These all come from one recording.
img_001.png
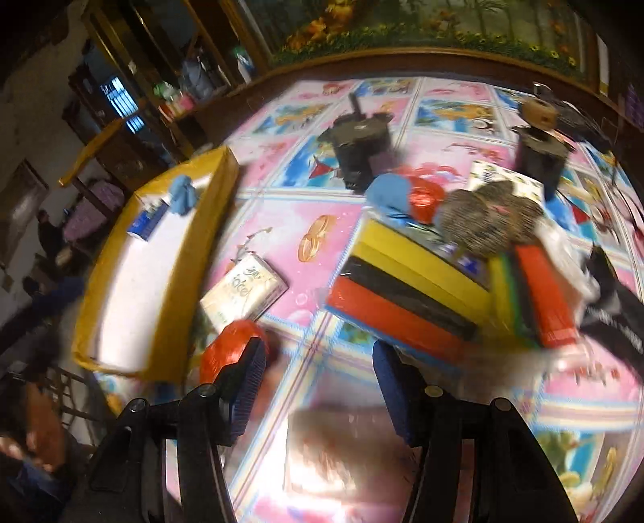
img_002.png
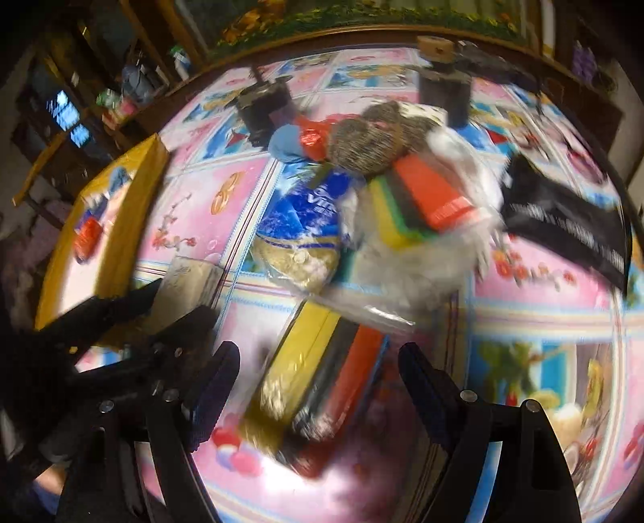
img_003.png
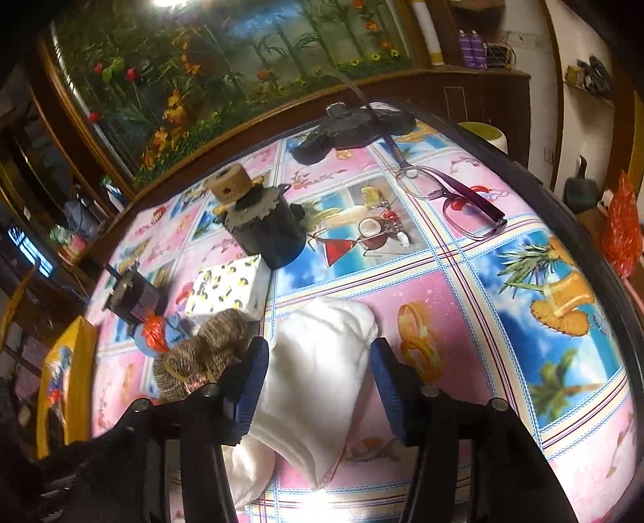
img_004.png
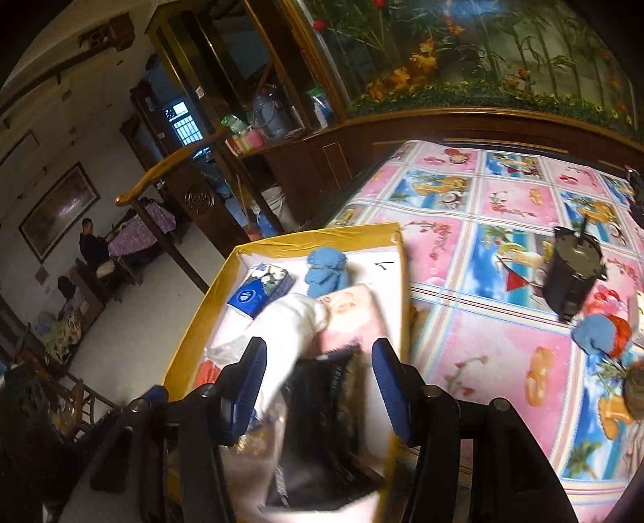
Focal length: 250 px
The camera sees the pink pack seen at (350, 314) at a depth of 21.7 centimetres.
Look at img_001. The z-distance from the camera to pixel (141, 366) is 20.7 centimetres.
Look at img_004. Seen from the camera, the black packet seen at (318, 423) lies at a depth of 13.4 centimetres.
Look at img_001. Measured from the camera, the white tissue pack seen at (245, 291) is 18.9 centimetres away.
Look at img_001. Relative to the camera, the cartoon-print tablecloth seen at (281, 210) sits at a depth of 25.8 centimetres.
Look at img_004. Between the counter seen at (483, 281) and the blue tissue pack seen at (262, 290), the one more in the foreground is the counter.
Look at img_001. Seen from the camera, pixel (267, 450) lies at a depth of 13.6 centimetres.
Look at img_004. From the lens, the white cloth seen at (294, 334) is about 18.5 centimetres away.
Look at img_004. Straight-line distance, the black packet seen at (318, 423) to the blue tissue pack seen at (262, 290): 17.8 centimetres.
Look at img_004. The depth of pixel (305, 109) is 127.9 centimetres.
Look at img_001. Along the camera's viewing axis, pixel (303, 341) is 17.2 centimetres out.
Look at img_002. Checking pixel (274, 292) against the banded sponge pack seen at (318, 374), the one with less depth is the banded sponge pack seen at (318, 374).
